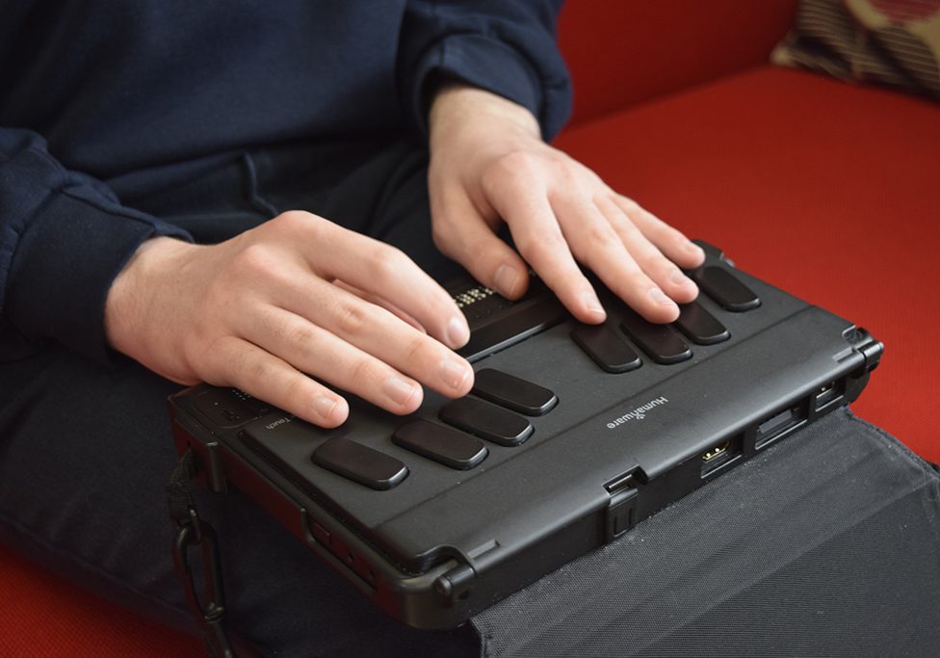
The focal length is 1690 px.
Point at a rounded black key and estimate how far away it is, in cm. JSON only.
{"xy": [441, 444], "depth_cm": 71.7}
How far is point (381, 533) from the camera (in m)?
0.674
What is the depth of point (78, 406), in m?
0.836
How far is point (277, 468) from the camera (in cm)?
72.2
